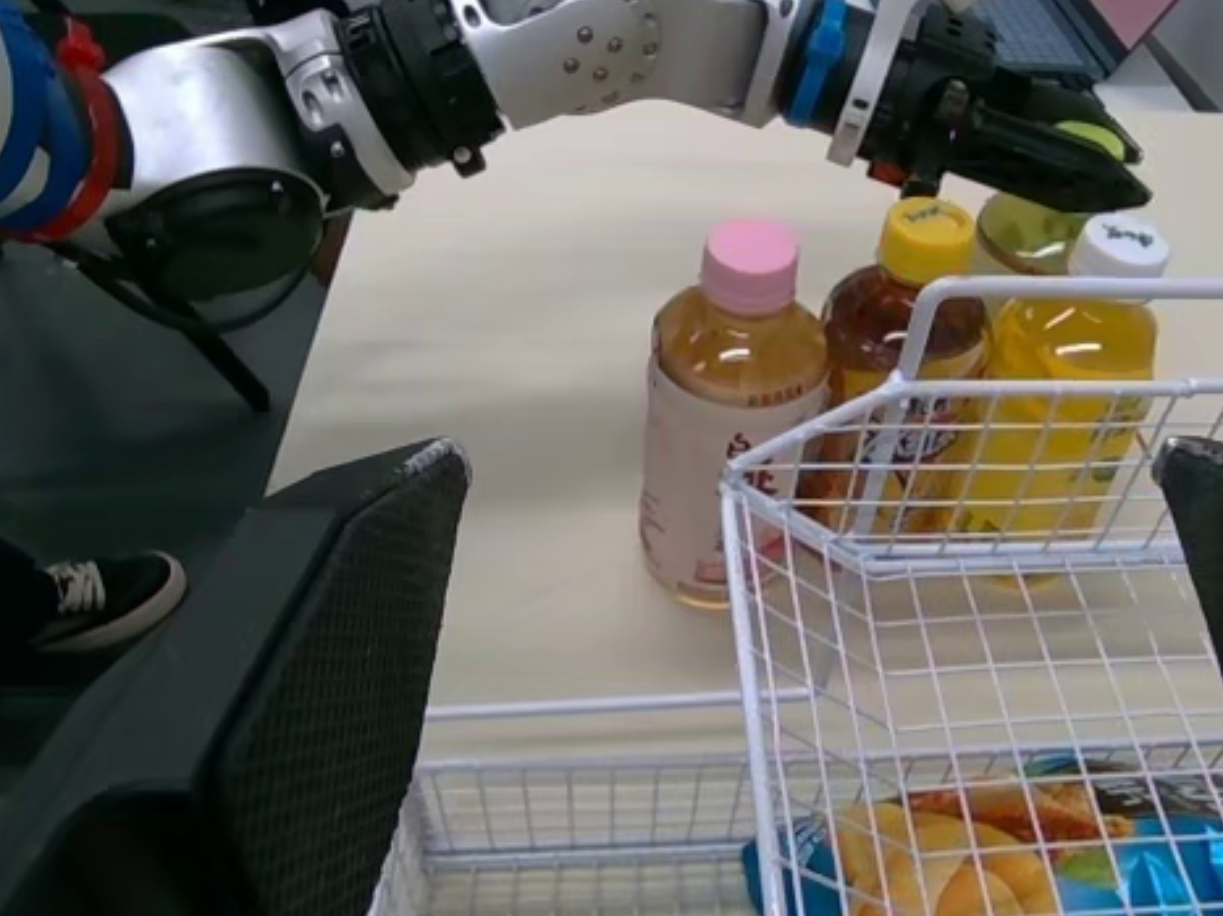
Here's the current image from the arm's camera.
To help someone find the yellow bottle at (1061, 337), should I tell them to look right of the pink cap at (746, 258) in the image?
yes
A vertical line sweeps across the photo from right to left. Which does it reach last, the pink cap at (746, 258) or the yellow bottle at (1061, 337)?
the pink cap
